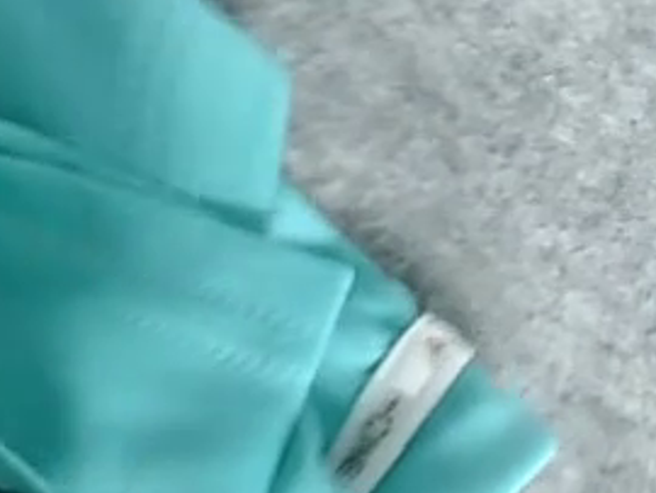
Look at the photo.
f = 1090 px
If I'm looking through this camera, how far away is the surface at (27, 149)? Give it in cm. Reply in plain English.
From the lens, the surface at (27, 149) is about 15.7 cm away.
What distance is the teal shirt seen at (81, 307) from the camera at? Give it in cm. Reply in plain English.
The teal shirt seen at (81, 307) is at a depth of 15.3 cm.
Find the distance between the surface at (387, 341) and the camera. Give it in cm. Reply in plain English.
The surface at (387, 341) is at a depth of 16.9 cm.
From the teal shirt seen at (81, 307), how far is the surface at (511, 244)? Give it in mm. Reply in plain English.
The real-world distance between the teal shirt seen at (81, 307) and the surface at (511, 244) is approximately 79 mm.
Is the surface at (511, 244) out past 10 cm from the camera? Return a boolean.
true
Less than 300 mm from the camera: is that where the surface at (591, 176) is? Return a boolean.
true
